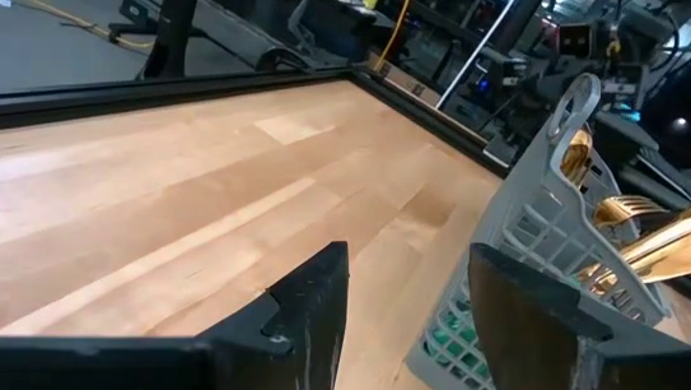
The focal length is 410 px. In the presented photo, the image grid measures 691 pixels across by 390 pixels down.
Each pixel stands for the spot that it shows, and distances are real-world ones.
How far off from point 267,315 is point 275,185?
1.054 ft

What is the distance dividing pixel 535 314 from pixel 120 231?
0.26 m

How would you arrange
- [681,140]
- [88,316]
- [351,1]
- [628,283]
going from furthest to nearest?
[681,140] → [351,1] → [88,316] → [628,283]

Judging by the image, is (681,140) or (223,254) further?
(681,140)

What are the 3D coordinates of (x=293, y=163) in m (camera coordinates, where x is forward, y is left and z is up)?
(0.429, 0.054, 0.032)

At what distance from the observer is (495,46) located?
1.00 meters

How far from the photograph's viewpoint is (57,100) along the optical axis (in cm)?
31.7

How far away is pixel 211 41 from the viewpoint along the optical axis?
10.124ft

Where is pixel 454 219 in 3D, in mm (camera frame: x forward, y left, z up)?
(486, -130, -29)

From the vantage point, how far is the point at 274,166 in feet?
1.34

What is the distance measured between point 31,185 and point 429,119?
60.8 centimetres

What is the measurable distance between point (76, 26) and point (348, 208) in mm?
2655

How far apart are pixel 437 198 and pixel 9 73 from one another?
201.9 cm

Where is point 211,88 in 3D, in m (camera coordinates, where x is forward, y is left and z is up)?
(0.459, 0.148, 0.118)

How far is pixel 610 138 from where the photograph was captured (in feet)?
2.99

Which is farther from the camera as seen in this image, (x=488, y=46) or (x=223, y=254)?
(x=488, y=46)

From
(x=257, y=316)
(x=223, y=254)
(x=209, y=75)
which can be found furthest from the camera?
(x=209, y=75)

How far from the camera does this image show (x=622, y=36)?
0.52 m

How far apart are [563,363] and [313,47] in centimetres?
321.8

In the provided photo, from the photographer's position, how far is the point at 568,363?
60 millimetres

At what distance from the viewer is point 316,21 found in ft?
9.58

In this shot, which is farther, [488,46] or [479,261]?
[488,46]

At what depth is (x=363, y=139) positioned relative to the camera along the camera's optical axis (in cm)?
56.2
